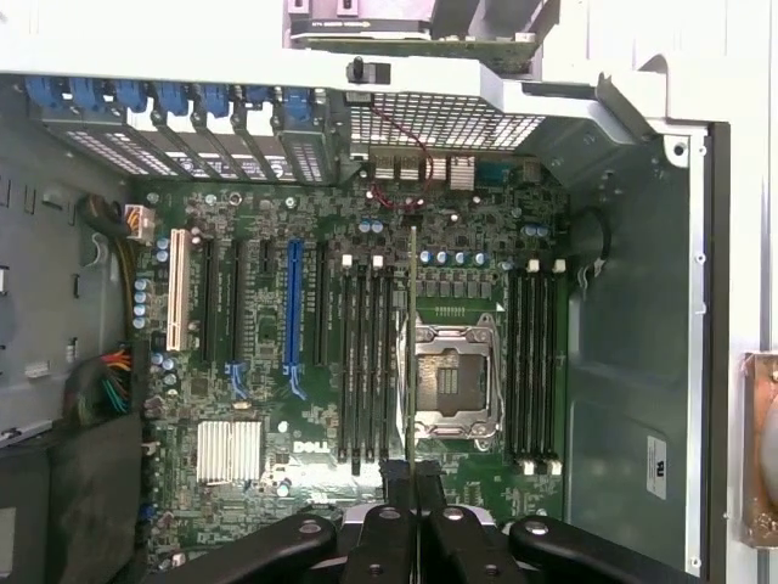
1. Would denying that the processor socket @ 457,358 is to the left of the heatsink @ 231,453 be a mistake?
No
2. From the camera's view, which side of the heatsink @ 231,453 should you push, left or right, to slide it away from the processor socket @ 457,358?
Right
